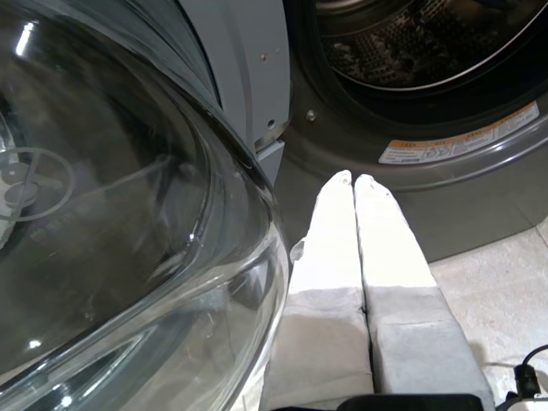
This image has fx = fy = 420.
What's the depth to the surface at column 331, row 15?
1: 51.3 centimetres
2: 85.1 centimetres
2: 85.1 centimetres
Estimate how far from the lens the surface at column 387, row 46 is.
1: 135.7 centimetres
2: 77.4 centimetres
3: 238.0 centimetres
2: 77.4 centimetres
Please give distance of the surface at column 312, row 156 from the surface at column 419, row 122.
1: 15.4 centimetres
2: 94.3 centimetres
3: 51.5 centimetres
4: 28.1 centimetres
1: 15.4 centimetres
If you measured straight from the surface at column 303, row 138 to the surface at column 387, row 46 with a ruler, what would you get?
1: 59.2 centimetres
2: 28.2 centimetres
3: 40.8 centimetres
4: 19.4 centimetres
3: 40.8 centimetres
Need depth of the surface at column 427, row 2 from the camera.
1: 81.3 centimetres
2: 126.7 centimetres
1: 81.3 centimetres
What depth would a depth sensor at the camera report for the surface at column 312, row 156?
1: 27.4 centimetres
2: 89.7 centimetres
3: 49.6 centimetres
3: 49.6 centimetres
Are the camera and the surface at column 419, row 122 separated by more than 90 centimetres?
1: No
2: Yes
1: No
